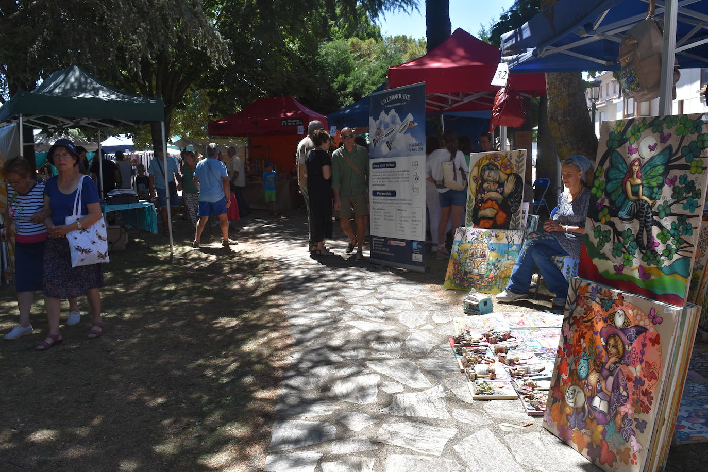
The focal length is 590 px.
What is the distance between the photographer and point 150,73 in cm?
1981

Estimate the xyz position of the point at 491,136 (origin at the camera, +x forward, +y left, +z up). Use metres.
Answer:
(13.13, -3.04, 2.19)

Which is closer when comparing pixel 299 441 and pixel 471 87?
pixel 299 441

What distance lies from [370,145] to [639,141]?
5501mm

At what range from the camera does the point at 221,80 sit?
2123 centimetres

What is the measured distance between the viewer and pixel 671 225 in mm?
2768

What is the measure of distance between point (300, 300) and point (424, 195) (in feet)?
6.92

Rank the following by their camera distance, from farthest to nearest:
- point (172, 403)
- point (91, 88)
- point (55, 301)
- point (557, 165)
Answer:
point (557, 165) > point (91, 88) > point (55, 301) > point (172, 403)

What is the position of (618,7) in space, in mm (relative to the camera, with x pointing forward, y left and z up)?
(5223, -2320, 2007)

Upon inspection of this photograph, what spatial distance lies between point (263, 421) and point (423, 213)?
14.2 ft

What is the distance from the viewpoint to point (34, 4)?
11633mm

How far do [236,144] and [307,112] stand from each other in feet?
45.2

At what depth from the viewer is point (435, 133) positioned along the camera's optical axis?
13.3m

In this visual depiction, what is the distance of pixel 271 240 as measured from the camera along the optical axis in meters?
11.5

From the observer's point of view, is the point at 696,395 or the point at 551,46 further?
the point at 551,46

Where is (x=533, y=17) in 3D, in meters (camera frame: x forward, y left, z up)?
(5.53, -1.67, 2.03)

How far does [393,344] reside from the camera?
16.8 ft

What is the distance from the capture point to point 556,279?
19.1 ft

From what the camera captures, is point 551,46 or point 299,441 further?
point 551,46

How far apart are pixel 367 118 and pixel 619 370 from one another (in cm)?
1198

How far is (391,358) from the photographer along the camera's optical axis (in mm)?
4789

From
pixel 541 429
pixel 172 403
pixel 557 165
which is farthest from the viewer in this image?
pixel 557 165

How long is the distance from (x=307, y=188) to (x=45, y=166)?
55.1ft
